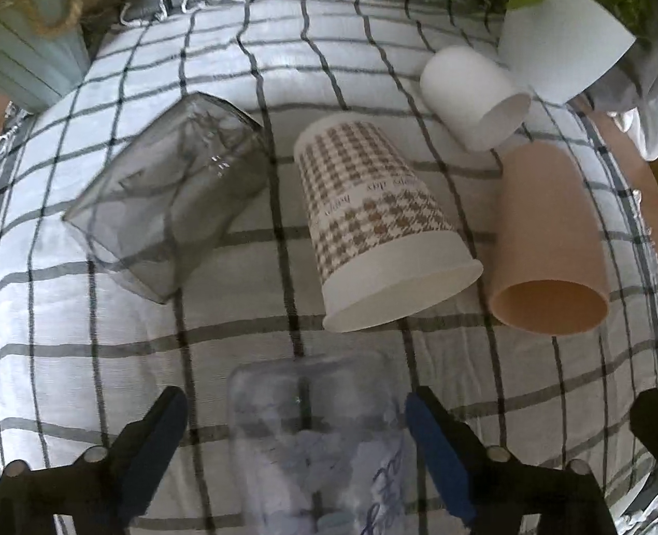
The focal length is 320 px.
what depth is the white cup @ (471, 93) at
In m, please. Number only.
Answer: 0.169
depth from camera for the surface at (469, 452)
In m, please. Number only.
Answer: 0.069
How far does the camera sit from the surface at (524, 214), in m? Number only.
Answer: 0.147
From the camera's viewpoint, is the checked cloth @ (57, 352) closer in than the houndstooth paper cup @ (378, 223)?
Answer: no
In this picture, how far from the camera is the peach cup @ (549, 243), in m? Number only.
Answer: 0.128
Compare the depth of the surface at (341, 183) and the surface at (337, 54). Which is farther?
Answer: surface at (337, 54)
